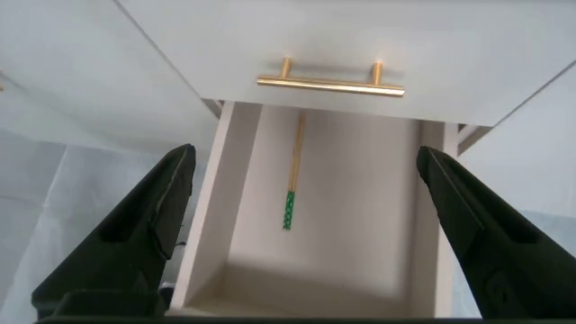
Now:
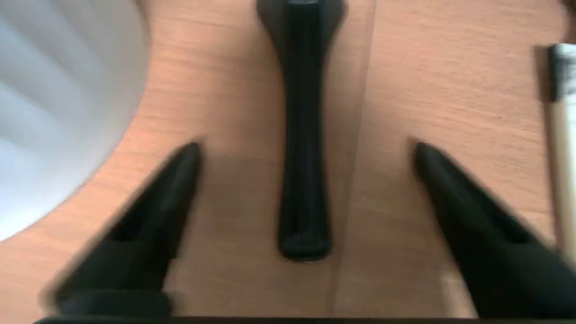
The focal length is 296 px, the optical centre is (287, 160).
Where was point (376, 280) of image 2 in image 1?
out of view
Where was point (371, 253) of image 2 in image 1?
out of view
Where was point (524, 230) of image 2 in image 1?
on the gripper
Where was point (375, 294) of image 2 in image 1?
out of view
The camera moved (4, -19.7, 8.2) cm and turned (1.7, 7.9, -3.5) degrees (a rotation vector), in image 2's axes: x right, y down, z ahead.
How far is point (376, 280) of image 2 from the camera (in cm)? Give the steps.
In image 1: out of view, so can't triangulate
Estimated depth: about 12.5 cm
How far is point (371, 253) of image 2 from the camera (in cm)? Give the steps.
In image 1: out of view, so can't triangulate
Estimated depth: about 12.8 cm
